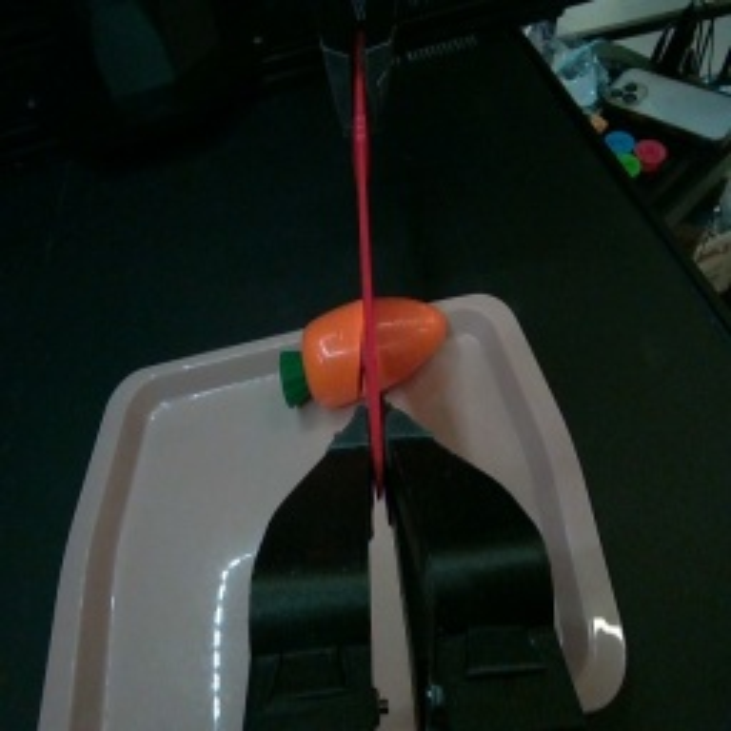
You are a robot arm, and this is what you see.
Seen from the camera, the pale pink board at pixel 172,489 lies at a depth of 219mm.
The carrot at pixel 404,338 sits 222mm from the camera.
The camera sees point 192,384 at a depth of 242mm.
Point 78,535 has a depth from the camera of 198mm.
